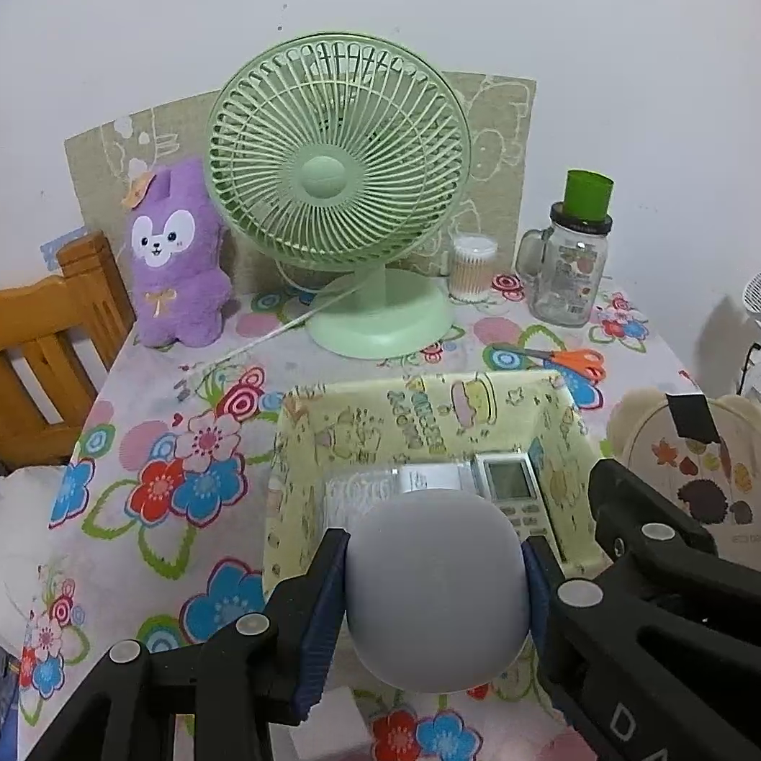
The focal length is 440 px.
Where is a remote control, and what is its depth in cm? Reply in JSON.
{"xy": [510, 482], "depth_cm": 32.8}
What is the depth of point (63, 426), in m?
0.61
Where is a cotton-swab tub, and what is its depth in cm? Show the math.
Position in the image: (473, 262)
Opposite edges: (447, 267), (497, 269)
Size in pixels = √((497 - 447)² + (269 - 267)²) = 50 px
Real size ≈ 6.1 cm
Distance from the camera = focal length × real size / size in pixels = 440 × 6.1 / 50 = 53.7 cm
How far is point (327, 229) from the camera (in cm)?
31.6
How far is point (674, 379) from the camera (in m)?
0.46
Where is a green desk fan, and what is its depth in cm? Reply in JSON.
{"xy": [340, 184], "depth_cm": 28.2}
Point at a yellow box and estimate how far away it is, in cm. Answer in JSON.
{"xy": [298, 443], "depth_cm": 28.3}
